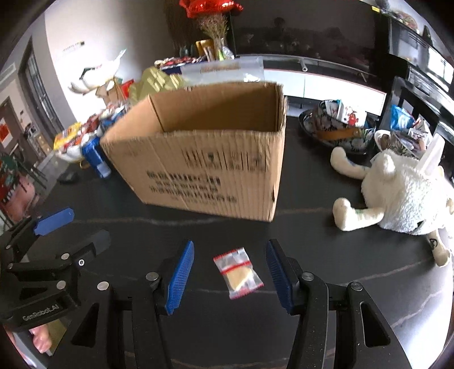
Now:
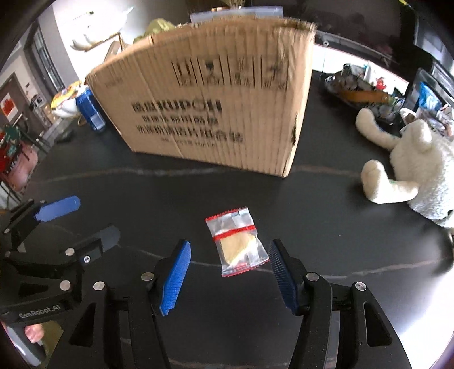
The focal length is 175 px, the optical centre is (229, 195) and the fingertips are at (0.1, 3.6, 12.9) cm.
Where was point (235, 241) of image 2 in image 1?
[237, 273]
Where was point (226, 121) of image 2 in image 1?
[224, 190]
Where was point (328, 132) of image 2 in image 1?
[306, 174]
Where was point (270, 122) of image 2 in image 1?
[255, 190]
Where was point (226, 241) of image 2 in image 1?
[230, 274]
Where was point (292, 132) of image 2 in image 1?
[271, 195]
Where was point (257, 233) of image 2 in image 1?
[252, 266]
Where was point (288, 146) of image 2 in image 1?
[269, 203]
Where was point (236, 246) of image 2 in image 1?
[238, 277]
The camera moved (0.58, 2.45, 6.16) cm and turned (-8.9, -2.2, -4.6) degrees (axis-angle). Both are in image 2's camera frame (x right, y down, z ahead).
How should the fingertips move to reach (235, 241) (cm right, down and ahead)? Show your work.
Match in image 1: (237, 273)
Lens distortion: small
With the camera's turn undone = (237, 273) rotated by (8.9, 2.2, 4.6) degrees = (238, 243)
Shift in x = 238 - 235 = 3 px, too small to triangulate
Depth by eye ≈ 15.3 cm
Right of the camera = (x - centre x) * depth / focal length = (235 - 229) * 15.3 / 175 = 0.5 cm
Down from the camera = (y - centre y) * depth / focal length = (241 - 195) * 15.3 / 175 = 4.0 cm
From the fingertips = (right, down, depth) - fingertips = (0.5, 4.0, 15.3) - (0.1, 3.6, 12.9) = (0.4, 0.4, 2.4) cm
Is that point where the fingertips would close? no
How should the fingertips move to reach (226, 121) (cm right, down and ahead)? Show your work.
Match in image 1: (224, 190)
Lens distortion: too large to triangulate
Depth by eye ≈ 13.9 cm
Right of the camera ≈ -0.3 cm
Down from the camera ≈ -6.2 cm
From the fingertips = (right, down, depth) - fingertips = (-0.3, -6.2, 13.9) - (0.1, 3.6, 12.9) = (-0.4, -9.8, 1.0) cm
Is that point where the fingertips would close? no
